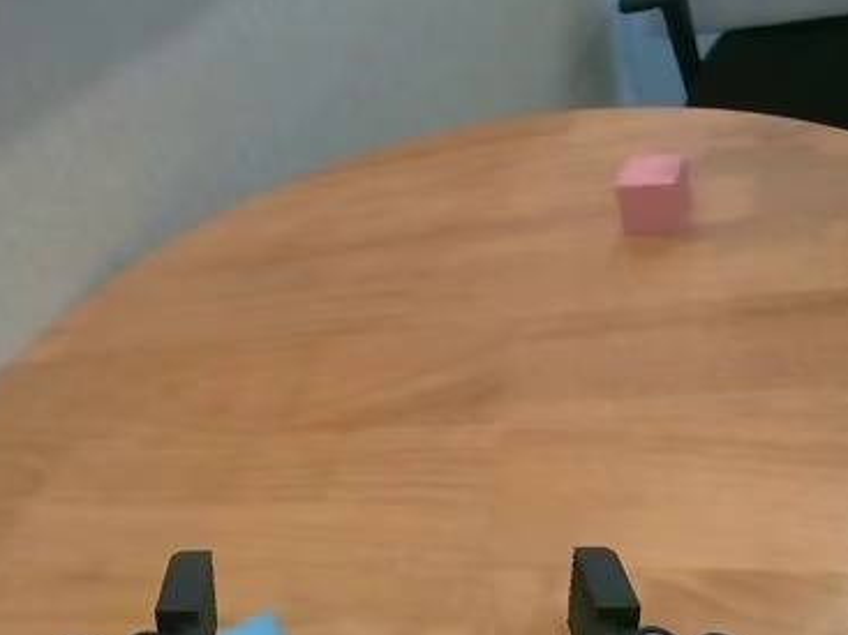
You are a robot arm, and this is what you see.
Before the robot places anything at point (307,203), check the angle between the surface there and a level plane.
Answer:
0 degrees
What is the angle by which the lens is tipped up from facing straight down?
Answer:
56 degrees
